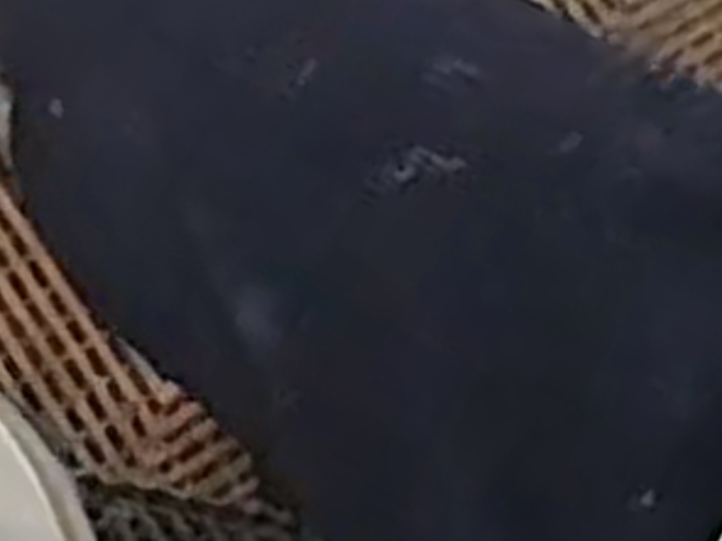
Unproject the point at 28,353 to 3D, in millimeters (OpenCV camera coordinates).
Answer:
(-174, 43, 978)

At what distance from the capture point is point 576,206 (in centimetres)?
62.1

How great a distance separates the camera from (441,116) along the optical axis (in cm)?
62.6

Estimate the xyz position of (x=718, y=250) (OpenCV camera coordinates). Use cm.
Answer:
(11.5, -0.6, 61.4)

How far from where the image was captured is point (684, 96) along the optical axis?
2.029 ft

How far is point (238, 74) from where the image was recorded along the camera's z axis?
2.097 ft

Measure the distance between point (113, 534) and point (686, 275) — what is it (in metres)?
0.415

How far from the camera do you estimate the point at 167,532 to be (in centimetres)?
94.4

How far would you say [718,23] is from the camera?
3.663 feet

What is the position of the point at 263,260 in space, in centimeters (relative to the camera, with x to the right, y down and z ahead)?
(-3.3, -0.3, 63.4)

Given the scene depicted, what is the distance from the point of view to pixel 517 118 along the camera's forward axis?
623mm

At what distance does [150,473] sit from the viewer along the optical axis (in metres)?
0.958

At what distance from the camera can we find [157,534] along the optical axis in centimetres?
94.2
